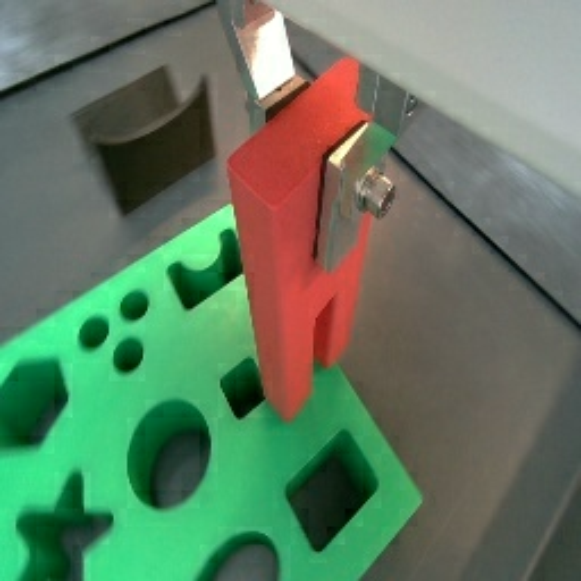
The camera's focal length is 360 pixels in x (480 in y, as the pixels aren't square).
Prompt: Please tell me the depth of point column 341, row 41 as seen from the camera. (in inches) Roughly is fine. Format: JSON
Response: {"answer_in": 3}

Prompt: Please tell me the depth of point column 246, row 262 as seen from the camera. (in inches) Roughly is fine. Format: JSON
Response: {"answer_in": 6}

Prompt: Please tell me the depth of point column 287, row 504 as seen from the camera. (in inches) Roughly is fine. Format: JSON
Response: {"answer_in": 8}

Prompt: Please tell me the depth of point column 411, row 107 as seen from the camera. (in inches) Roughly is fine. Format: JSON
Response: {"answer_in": 4}

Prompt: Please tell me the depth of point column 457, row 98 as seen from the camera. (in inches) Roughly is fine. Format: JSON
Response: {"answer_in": 3}

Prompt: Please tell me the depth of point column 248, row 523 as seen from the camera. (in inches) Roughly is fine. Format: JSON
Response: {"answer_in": 8}

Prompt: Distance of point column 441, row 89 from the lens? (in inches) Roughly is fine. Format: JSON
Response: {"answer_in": 3}

